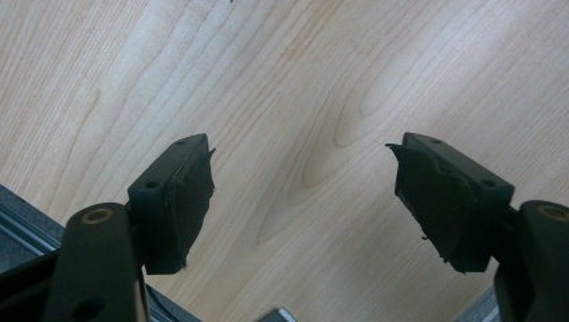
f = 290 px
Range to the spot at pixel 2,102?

17.2 cm

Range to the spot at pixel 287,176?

17.4 cm

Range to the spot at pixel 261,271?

18.7 cm

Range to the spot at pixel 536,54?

15.6 cm

